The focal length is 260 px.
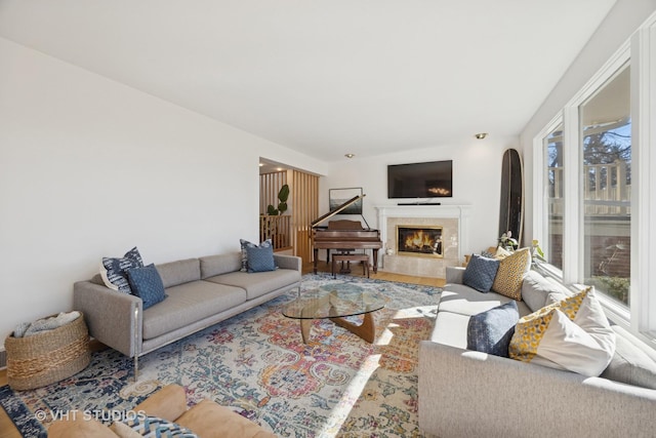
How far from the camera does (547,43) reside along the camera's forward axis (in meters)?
2.03

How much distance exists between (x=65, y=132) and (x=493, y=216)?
234 inches

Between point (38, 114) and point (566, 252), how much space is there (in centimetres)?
483

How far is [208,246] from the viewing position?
3.61 meters

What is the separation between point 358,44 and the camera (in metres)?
2.04

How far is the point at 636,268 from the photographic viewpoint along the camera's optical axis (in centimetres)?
145

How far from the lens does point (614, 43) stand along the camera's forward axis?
1693mm

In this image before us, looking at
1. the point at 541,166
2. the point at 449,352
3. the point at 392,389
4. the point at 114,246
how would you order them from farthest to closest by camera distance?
the point at 541,166, the point at 114,246, the point at 392,389, the point at 449,352

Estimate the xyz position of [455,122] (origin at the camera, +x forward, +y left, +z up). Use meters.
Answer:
(3.79, -1.86, 1.40)

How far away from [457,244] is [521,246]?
40.4 inches

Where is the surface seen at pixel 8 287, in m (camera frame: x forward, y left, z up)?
(2.05, 2.51, -0.54)

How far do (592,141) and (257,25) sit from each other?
9.21 ft

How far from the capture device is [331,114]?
344 cm

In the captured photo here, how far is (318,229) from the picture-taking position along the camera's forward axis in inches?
215

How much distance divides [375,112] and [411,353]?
2.81 meters

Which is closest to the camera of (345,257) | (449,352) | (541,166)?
(449,352)

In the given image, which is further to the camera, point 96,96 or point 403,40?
point 96,96

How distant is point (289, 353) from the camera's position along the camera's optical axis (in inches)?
89.8

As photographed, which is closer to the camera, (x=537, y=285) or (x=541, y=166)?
(x=537, y=285)

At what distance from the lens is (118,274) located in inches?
86.4

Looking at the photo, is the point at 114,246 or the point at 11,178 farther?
the point at 114,246

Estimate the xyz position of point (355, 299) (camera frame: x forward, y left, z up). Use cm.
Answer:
(281, -29, -86)

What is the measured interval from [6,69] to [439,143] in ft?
17.8
